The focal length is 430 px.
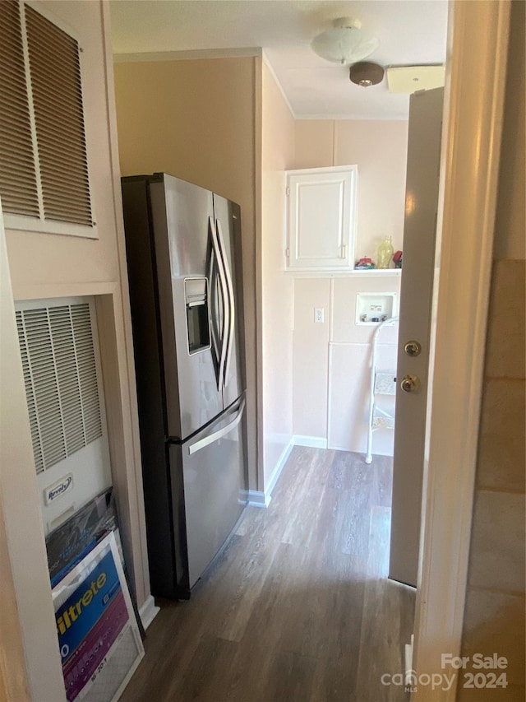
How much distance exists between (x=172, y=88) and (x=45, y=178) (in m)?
1.43

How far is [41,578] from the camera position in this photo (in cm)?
88

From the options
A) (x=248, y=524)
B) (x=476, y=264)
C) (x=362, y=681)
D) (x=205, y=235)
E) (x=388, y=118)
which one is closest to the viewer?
(x=476, y=264)

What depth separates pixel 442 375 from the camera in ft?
2.16

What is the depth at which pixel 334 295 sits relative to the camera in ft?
10.5

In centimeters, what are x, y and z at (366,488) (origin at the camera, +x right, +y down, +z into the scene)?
(69, 91, 284)

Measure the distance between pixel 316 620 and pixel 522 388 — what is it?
1.59 meters

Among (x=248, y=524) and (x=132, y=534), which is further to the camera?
(x=248, y=524)

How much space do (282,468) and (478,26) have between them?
285 cm

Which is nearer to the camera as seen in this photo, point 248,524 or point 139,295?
point 139,295

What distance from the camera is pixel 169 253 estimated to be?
1.62 m

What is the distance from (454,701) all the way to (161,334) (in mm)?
1354

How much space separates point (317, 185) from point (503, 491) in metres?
2.56

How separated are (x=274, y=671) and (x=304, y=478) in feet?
4.78

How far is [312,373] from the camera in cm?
335

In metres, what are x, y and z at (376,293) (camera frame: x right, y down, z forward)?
(0.83, -0.42, 3.12)

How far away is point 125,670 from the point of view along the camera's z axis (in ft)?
5.08

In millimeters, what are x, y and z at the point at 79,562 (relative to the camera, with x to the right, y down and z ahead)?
(-594, 683, 1388)

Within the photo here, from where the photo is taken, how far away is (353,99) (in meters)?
2.71

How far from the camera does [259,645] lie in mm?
1687

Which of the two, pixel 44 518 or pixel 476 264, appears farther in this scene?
pixel 44 518

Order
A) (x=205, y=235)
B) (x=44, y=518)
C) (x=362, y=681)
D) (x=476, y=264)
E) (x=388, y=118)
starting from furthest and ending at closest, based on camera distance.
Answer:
1. (x=388, y=118)
2. (x=205, y=235)
3. (x=362, y=681)
4. (x=44, y=518)
5. (x=476, y=264)

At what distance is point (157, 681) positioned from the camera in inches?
60.9
